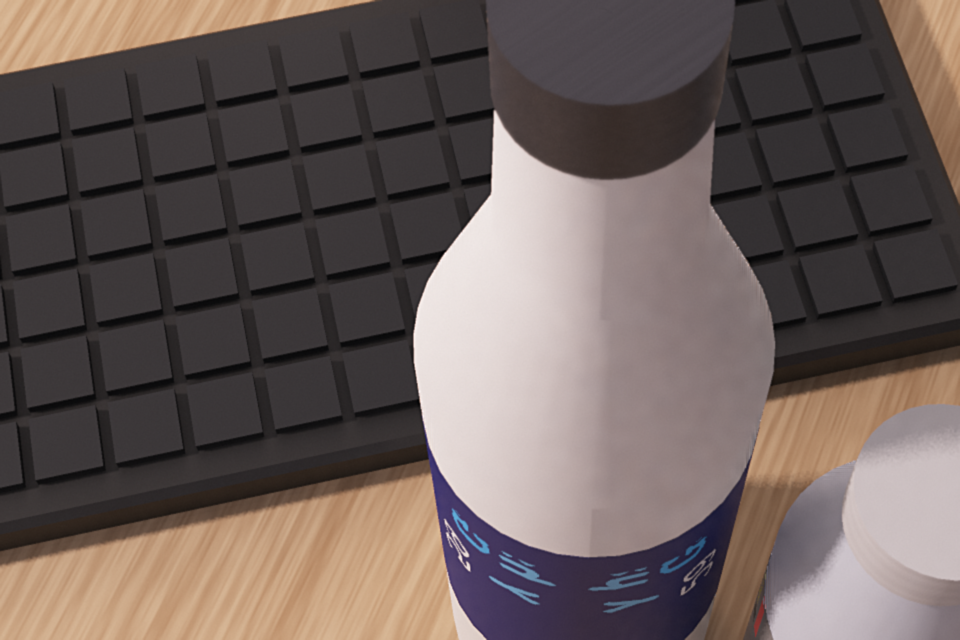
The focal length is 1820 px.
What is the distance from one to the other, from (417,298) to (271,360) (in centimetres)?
3.8

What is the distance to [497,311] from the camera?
271mm

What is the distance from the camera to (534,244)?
250 mm

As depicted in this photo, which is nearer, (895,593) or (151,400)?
(895,593)

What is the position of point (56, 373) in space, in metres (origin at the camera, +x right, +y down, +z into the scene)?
(-0.102, 0.013, 0.439)

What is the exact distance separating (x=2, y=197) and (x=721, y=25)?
28.9 centimetres

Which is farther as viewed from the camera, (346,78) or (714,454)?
(346,78)

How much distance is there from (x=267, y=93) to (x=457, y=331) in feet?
0.680

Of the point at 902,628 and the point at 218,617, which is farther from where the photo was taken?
the point at 218,617

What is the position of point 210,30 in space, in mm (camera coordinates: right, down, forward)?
(-74, -80, 503)

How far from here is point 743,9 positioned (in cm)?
48.0

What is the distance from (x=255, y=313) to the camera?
444 mm

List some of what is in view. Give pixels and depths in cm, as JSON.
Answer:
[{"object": "bottle", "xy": [594, 334], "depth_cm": 26.3}]

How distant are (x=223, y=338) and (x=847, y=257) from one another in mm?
153

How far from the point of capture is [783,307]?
0.440 meters

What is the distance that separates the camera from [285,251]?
17.78 inches

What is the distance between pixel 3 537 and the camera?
42.8 centimetres

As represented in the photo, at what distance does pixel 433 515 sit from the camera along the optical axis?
17.21 inches
